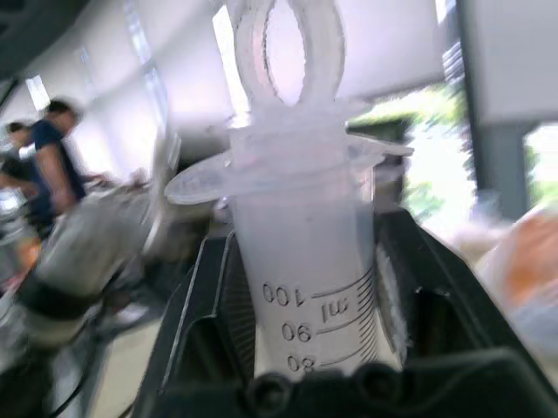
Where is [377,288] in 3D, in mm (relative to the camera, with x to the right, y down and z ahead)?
(26, 20, 86)

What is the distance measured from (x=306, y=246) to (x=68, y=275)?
278 mm

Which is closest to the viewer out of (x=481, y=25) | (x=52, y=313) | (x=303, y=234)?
(x=303, y=234)

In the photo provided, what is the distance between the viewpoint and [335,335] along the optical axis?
8.2 cm

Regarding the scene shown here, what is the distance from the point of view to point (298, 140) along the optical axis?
6.9cm

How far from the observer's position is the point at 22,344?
0.282 m

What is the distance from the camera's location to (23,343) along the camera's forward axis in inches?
11.14

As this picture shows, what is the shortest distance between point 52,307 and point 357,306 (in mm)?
293

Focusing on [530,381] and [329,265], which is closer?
[530,381]

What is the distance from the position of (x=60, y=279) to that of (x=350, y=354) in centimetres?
27.9

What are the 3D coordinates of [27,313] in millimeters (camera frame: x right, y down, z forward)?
(-204, 87, 282)

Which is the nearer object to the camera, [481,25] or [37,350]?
[37,350]

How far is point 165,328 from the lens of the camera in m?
0.062

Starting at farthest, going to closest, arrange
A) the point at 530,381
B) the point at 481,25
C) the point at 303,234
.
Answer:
the point at 481,25
the point at 303,234
the point at 530,381

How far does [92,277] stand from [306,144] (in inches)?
10.99

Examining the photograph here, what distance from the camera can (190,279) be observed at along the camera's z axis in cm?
7.5

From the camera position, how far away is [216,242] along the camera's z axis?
0.083 metres

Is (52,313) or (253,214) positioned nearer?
(253,214)

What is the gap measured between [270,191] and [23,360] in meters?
0.323

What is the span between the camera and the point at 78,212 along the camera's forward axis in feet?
0.956

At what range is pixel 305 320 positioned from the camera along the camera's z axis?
0.080 meters

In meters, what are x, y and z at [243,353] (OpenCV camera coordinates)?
(-0.006, 0.030, 0.071)

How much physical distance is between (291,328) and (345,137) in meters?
0.046
